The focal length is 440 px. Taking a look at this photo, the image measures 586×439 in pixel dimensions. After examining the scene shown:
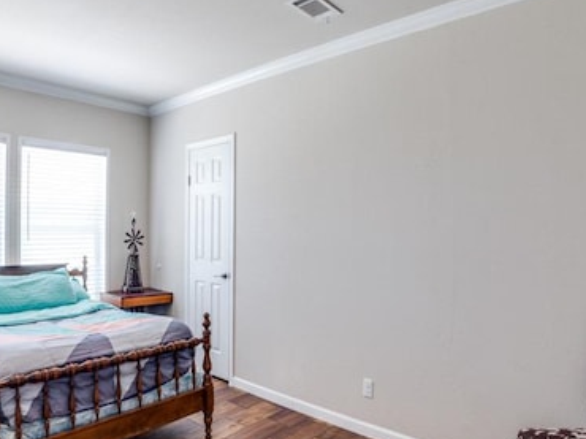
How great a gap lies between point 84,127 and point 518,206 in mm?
3836

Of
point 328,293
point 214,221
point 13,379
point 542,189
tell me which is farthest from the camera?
point 214,221

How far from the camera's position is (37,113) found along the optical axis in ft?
12.8

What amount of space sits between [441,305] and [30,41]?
11.0 feet

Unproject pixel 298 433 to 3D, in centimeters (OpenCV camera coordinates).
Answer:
(2, 150, 307)

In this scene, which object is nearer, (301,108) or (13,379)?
(13,379)

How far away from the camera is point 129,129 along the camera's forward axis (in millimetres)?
4665

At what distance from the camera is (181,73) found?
3804mm

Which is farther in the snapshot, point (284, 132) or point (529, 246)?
point (284, 132)

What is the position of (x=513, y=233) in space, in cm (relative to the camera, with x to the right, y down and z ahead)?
(118, 8, 259)

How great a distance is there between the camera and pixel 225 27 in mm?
2976

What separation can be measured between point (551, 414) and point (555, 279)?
0.70 metres

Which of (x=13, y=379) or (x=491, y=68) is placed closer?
(x=13, y=379)

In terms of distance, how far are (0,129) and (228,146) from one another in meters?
2.04

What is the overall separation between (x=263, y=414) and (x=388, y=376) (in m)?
1.04

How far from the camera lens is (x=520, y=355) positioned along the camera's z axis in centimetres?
255

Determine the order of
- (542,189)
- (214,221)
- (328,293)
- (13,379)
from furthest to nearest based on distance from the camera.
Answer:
(214,221) > (328,293) > (542,189) > (13,379)

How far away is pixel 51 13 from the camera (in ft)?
8.70

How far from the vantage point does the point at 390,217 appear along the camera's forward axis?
3.03 metres

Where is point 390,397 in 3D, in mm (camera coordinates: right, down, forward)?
(618, 1178, 2993)

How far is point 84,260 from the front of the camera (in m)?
4.15

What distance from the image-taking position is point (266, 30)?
10.0 ft

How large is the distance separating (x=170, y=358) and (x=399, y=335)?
4.92 ft
